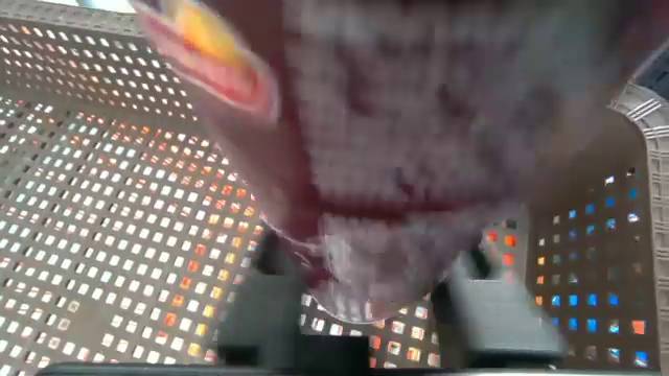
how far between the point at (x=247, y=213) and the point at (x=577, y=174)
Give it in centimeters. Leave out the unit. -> 21
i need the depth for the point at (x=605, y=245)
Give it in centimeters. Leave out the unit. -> 17
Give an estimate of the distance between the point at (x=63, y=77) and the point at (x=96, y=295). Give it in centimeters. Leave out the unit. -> 19
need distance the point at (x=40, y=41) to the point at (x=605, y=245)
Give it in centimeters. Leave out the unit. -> 40
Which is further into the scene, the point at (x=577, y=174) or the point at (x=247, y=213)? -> point at (x=247, y=213)
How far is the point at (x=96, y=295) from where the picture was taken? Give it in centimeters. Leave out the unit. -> 24
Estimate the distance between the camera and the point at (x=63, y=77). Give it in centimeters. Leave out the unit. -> 29
